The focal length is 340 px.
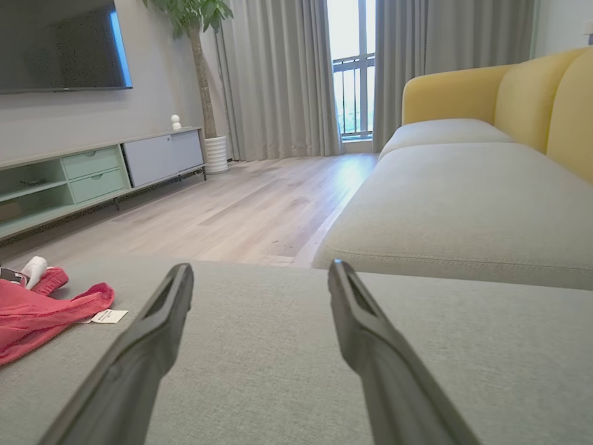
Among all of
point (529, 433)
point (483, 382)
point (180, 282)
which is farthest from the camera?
point (483, 382)

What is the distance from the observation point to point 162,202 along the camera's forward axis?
2495 millimetres

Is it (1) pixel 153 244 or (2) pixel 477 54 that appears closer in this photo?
(1) pixel 153 244

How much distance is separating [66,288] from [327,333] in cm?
40.8

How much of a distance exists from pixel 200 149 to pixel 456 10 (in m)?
2.475

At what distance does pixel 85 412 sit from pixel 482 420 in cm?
24.3

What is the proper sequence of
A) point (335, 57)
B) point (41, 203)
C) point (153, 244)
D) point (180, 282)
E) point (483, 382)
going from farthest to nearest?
point (335, 57), point (41, 203), point (153, 244), point (483, 382), point (180, 282)

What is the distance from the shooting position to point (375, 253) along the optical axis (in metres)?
0.596

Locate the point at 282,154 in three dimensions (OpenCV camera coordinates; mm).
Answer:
(-166, -787, 3959)

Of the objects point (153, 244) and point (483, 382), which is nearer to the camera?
point (483, 382)

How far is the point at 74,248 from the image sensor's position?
1.688 metres

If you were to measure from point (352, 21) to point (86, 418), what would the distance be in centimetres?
400.8

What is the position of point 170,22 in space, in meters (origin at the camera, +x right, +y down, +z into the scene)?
(-1.179, -1.867, 3.098)

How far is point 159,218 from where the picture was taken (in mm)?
2096

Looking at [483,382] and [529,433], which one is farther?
[483,382]

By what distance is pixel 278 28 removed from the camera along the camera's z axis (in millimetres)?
3554

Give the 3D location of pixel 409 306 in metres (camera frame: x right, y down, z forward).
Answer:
(0.114, 0.086, 0.348)

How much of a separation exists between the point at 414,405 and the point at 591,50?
5.018 feet

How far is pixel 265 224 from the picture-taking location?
178.5 centimetres

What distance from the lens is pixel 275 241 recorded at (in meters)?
1.548

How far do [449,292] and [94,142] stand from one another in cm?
271.3

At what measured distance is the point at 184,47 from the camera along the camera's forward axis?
3.294 m

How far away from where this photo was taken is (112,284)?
0.461 meters
